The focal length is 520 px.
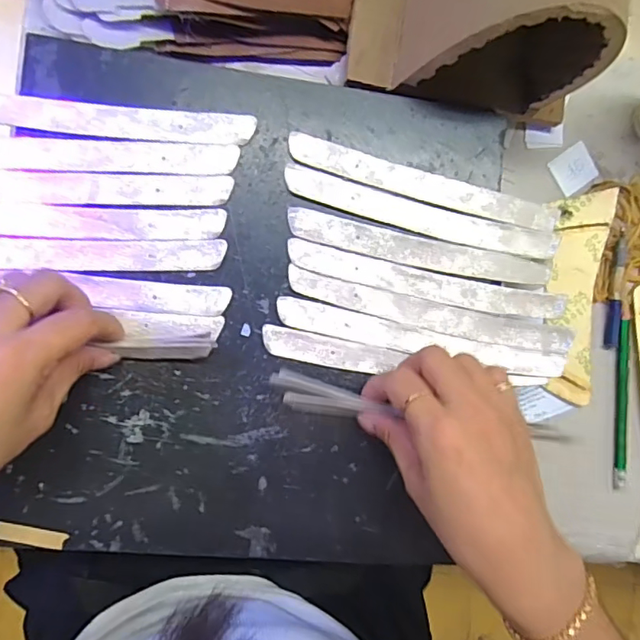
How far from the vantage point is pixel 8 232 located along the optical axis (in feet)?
1.009

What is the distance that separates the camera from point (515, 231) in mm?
352

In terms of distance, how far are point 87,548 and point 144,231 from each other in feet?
0.645

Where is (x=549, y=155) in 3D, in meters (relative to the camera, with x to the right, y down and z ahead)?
(0.176, -0.126, 0.402)

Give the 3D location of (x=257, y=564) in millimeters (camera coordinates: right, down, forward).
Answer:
(-47, 185, 394)

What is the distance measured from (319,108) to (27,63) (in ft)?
0.579

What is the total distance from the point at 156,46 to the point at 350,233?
17.7 cm

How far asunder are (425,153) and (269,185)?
10.4 centimetres

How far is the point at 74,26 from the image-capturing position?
32.6 centimetres

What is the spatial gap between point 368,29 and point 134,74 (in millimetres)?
157

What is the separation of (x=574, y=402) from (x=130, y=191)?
0.352 m

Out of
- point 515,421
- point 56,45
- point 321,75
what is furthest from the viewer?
point 321,75

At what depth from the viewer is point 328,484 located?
0.336m

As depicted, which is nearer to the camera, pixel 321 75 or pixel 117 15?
pixel 117 15

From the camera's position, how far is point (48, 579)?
16.51 inches

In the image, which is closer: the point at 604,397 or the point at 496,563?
the point at 496,563

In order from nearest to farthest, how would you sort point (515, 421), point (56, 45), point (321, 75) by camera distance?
point (515, 421)
point (56, 45)
point (321, 75)

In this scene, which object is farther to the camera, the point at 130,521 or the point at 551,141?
the point at 551,141

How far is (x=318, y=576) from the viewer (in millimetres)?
391

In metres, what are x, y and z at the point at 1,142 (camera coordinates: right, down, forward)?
(-0.192, -0.107, 0.316)

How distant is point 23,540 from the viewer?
312mm

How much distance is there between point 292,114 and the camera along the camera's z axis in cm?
33.0

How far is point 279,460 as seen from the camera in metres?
0.333
